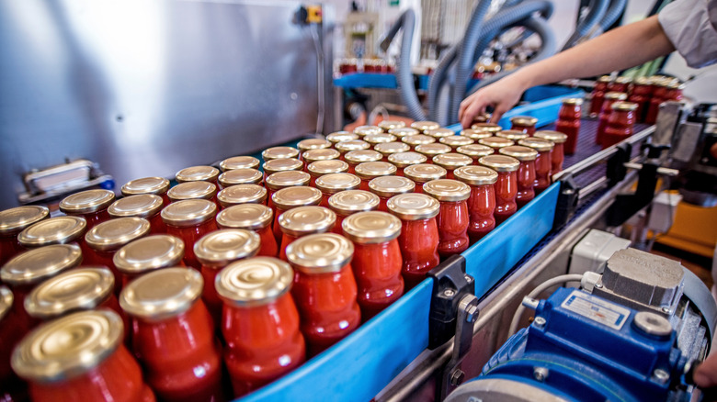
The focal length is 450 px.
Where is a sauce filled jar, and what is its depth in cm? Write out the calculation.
Position in the image: (259, 323)
Edges: (256, 257), (261, 385)
Size in pixels = sqrt((261 - 256)^2 + (385 - 257)^2) = 128 px
True size: about 8.5 cm
Distance = focal length * true size / size in pixels = 450 * 8.5 / 128 = 29.9 cm
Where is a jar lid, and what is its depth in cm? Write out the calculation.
Position in the image: (68, 346)
Edges: (13, 368), (122, 324)
Size in pixels = sqrt((122 - 13)^2 + (368 - 324)^2) = 118 px
True size: about 6.3 cm
Distance = focal length * true size / size in pixels = 450 * 6.3 / 118 = 24.0 cm
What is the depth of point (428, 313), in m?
0.406
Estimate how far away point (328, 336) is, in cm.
33.8
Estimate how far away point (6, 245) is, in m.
0.377
